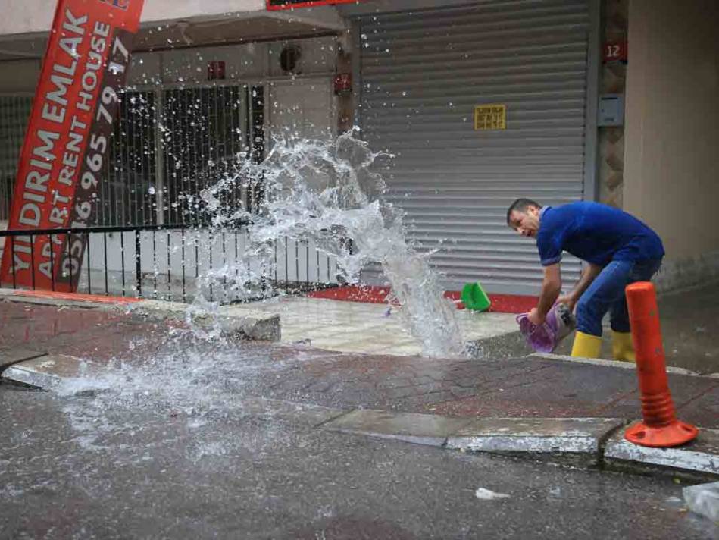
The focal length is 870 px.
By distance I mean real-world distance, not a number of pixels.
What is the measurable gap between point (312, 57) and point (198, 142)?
2363 mm

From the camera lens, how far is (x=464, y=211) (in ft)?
37.9

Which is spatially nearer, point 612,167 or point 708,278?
point 612,167

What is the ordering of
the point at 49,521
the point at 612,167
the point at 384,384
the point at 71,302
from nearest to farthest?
1. the point at 49,521
2. the point at 384,384
3. the point at 71,302
4. the point at 612,167

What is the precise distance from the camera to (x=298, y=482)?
13.2 feet

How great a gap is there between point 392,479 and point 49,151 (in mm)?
7267

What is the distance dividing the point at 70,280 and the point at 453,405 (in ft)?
21.2

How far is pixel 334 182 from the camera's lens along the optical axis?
40.0 ft

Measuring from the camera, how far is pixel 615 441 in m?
4.22

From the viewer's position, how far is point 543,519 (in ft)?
11.7

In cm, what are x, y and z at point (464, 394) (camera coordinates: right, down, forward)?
(64, 76, 535)

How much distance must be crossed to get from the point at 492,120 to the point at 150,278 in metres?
5.95

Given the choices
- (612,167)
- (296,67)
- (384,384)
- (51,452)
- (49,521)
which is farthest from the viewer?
(296,67)

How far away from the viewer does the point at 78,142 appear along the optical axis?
32.5ft

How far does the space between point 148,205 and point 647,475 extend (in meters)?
11.4

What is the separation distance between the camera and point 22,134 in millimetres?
15448

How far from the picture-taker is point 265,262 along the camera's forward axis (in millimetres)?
12507

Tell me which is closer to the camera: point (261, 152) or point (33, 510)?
point (33, 510)

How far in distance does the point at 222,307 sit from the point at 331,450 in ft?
12.2

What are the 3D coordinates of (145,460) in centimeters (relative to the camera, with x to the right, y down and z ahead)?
(-107, 95, 435)

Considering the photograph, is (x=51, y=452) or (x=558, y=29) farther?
(x=558, y=29)

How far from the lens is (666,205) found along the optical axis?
11353mm

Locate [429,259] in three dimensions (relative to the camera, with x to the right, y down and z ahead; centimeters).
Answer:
(93, -14, 1169)
